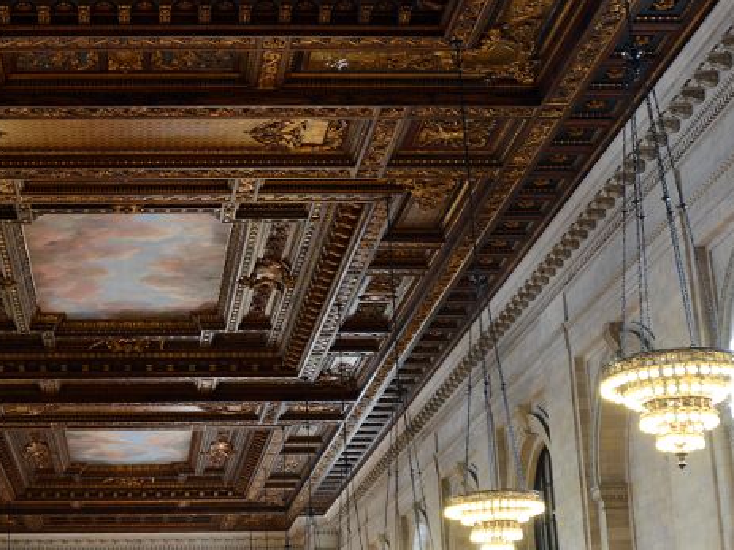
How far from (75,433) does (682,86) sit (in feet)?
65.0

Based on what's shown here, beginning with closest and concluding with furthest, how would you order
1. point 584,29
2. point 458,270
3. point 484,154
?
point 584,29, point 484,154, point 458,270

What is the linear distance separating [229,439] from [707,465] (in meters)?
17.8

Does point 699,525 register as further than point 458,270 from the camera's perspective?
No

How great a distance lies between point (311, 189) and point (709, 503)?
5.62 m

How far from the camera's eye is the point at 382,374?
25799mm

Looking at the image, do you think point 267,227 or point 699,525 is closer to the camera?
point 699,525

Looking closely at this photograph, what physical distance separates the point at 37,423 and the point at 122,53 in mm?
14919

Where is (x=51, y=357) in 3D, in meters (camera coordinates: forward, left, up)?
(24.79, 5.36, -1.41)

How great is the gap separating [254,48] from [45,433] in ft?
63.2

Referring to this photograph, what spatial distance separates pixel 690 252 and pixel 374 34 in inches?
170

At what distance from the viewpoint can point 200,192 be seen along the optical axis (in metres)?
17.8

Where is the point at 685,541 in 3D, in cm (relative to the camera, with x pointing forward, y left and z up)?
(1677, -342, -289)

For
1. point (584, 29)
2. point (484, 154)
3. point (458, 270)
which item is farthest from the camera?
point (458, 270)

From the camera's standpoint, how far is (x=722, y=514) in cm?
1569

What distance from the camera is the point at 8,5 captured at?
42.7 ft

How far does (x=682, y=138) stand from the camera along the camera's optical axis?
1609cm

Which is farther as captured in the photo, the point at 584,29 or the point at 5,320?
the point at 5,320

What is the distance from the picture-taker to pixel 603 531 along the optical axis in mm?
19410

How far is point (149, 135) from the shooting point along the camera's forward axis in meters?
16.6

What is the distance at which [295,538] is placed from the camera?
4370cm

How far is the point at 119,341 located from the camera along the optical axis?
24398mm

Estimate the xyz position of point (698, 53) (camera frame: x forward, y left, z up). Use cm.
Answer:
(1478, -315, 214)
